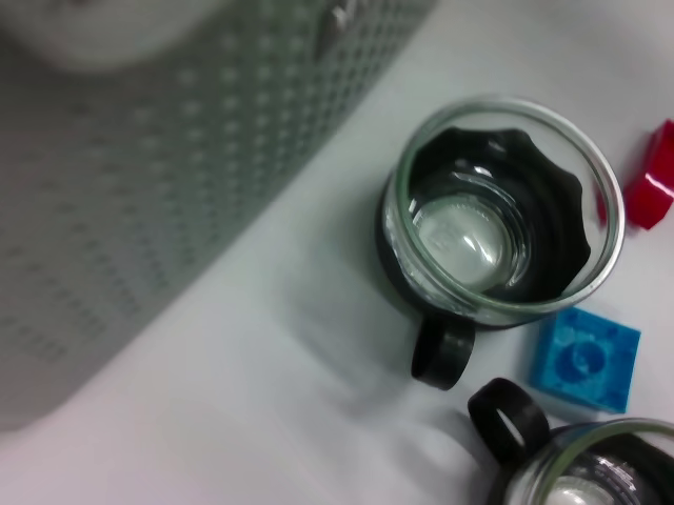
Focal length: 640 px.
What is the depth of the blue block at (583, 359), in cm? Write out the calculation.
True size ≈ 3.4 cm
Opposite edges: (574, 403), (594, 314)
Size in pixels = √((594 - 574)² + (403 - 314)²) = 91 px
Depth = focal length · true size / size in pixels = 640 · 3.4 / 91 = 23.9 cm
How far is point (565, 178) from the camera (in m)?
0.227
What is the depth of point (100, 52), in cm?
8.7
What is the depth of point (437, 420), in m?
0.233
